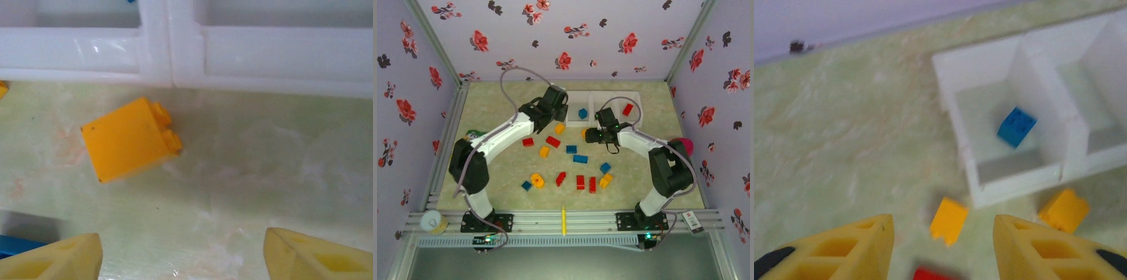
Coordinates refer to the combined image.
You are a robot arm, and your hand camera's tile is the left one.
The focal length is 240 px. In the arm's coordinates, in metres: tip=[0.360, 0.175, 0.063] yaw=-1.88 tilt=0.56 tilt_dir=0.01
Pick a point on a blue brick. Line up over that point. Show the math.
Blue brick: at (4, 246)
Spot straight below the gripper: (198, 218)
Error right in the picture ≈ -0.117 m
Error up in the picture ≈ -0.016 m
Picture right, in the arm's axes = (cos(yaw), sin(yaw)) = (cos(-1.88), sin(-1.88)) = (-0.304, -0.953)
Picture up, in the arm's axes = (-sin(yaw), cos(yaw)) = (0.953, -0.304)
Move = error right × picture right + error up × picture up = -0.117 × (-0.304, -0.953) + (-0.016) × (0.953, -0.304) = (0.020, 0.116) m
Goal = tip + move = (0.360, 0.175) + (0.020, 0.116) = (0.380, 0.291) m
Length of the move = √(0.020² + 0.116²) = 0.118 m
Lined up to begin with (within 0.02 m)? 0.118 ≥ 0.02, so no
